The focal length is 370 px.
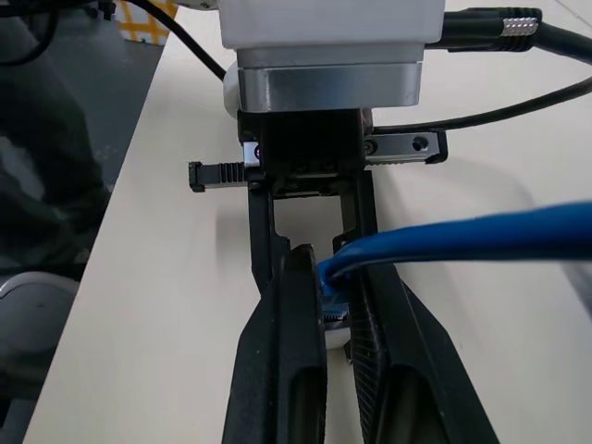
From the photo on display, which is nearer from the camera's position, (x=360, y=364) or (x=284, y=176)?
(x=360, y=364)

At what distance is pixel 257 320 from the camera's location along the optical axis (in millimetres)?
69

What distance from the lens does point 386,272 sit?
3.00 inches

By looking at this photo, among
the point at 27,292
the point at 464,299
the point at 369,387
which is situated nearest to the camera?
the point at 369,387

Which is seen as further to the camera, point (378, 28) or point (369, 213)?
point (369, 213)

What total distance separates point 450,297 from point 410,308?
4.26 inches

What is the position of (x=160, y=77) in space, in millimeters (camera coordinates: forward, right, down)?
(268, -99, -108)

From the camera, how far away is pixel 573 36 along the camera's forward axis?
0.10 m

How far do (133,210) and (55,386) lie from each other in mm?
88

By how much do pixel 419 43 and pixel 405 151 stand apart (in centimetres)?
6.4

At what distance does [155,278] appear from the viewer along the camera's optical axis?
16.7 cm

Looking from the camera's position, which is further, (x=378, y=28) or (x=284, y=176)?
(x=284, y=176)

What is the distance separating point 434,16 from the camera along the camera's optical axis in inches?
2.82

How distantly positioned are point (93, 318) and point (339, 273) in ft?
0.41

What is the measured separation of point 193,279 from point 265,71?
11.4 cm

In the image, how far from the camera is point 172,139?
8.84 inches

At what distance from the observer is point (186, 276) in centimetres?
16.7

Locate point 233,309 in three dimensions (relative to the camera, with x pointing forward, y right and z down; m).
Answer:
(0.157, -0.026, 0.037)

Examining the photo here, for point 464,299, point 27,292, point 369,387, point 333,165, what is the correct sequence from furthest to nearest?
1. point 27,292
2. point 464,299
3. point 333,165
4. point 369,387

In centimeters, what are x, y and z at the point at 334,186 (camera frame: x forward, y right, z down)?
(13.6, 1.5, -1.4)

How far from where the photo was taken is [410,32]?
0.238 feet

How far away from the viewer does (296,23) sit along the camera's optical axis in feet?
0.23
